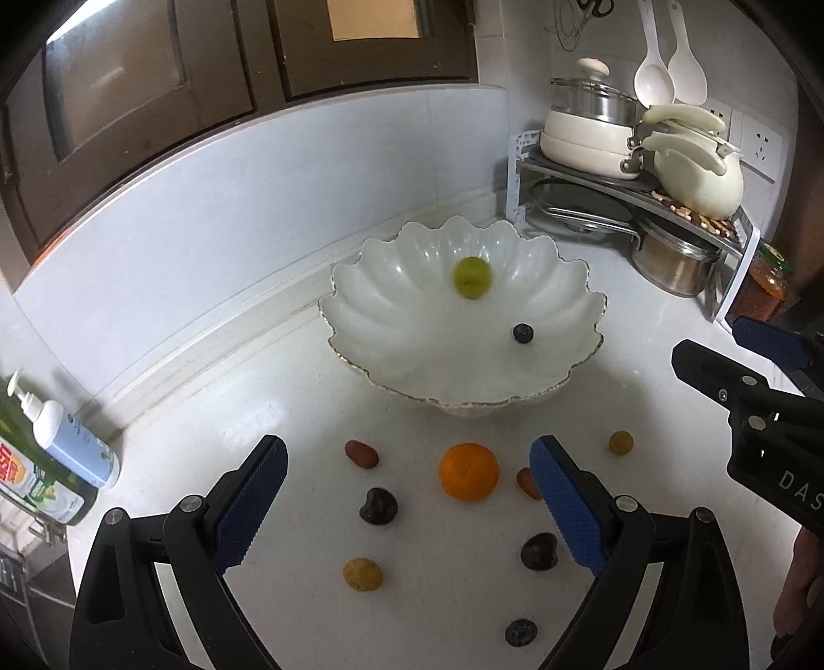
Which object has the smaller footprint in reality, the dark fruit near (379, 510) or the small yellow fruit near (473, 273)? -> The dark fruit.
Destination is the dark fruit near (379, 510). Moving the small yellow fruit near (473, 273) there: closer to the camera or farther from the camera? -> Closer.
From the dark fruit near (379, 510), is the scalloped white bowl near (444, 350) down or up in the frame? -> Up.
